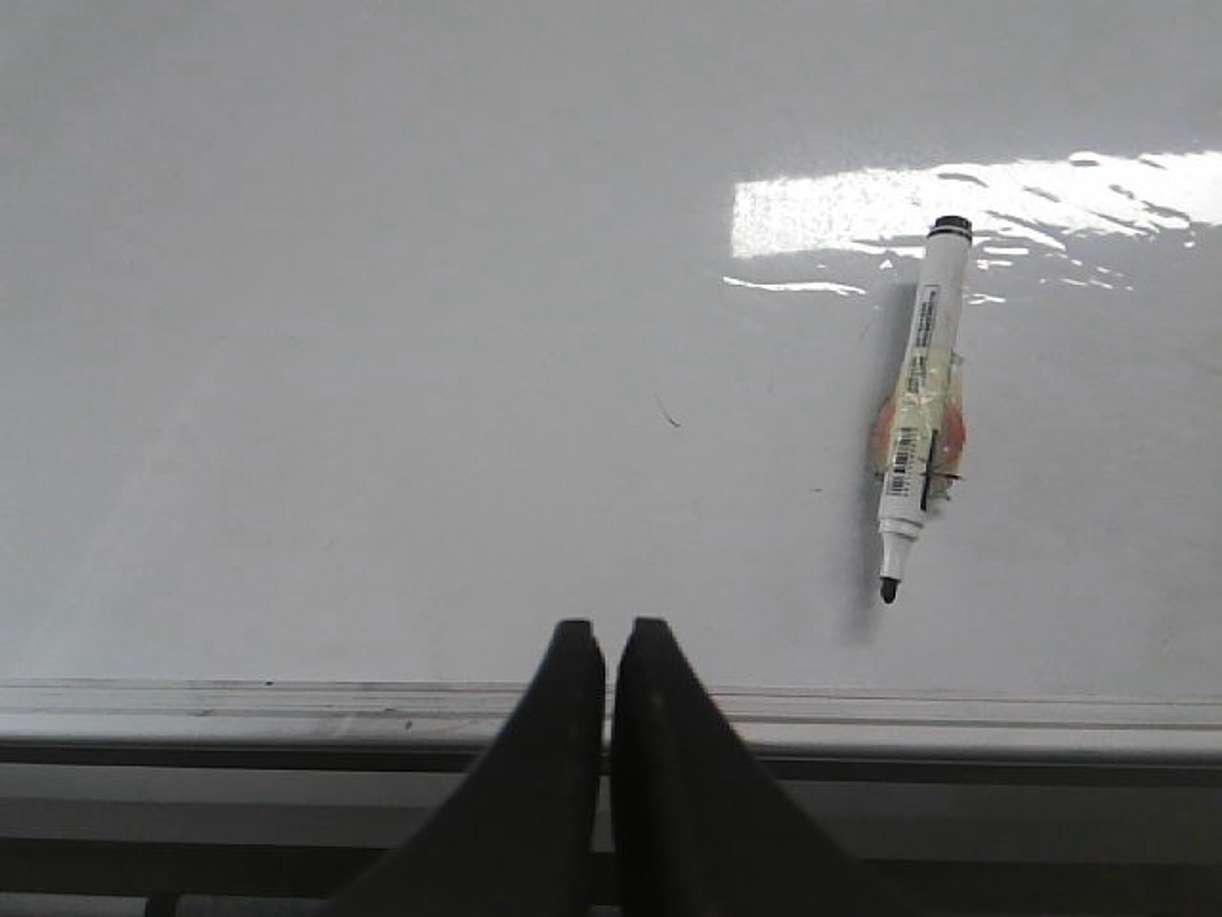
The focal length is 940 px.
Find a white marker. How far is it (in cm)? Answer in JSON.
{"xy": [923, 386], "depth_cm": 31.6}
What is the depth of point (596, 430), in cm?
33.7
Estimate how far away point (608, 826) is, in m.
0.10
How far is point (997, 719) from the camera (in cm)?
30.3
